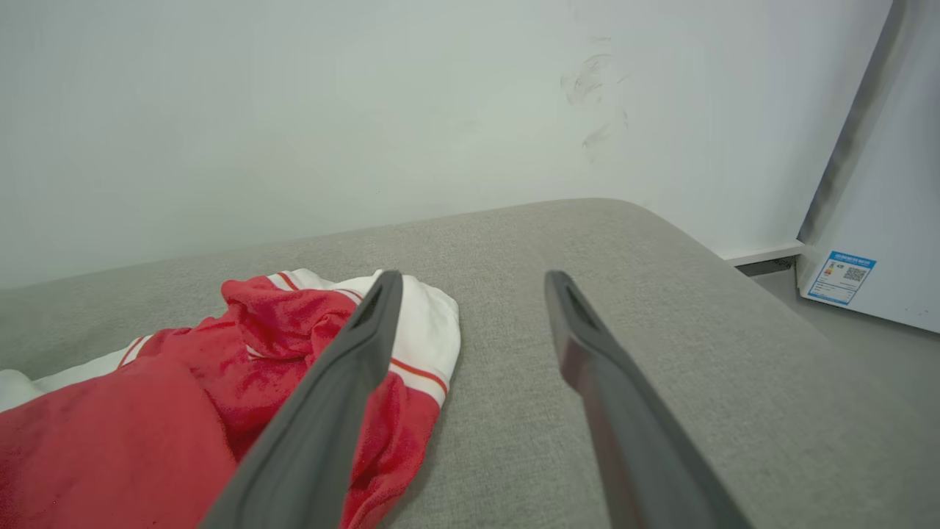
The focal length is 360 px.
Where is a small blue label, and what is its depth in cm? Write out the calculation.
Location: (841, 278)
Edges: (822, 267), (858, 289)
Span in the image = sqrt((858 - 822)^2 + (289 - 267)^2) = 42 px
Real span ≈ 7.5 cm
Depth = focal length * real span / span in the image = 360 * 7.5 / 42 = 64.3 cm
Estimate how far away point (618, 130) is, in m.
0.59
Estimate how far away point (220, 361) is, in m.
0.22
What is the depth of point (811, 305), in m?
0.71
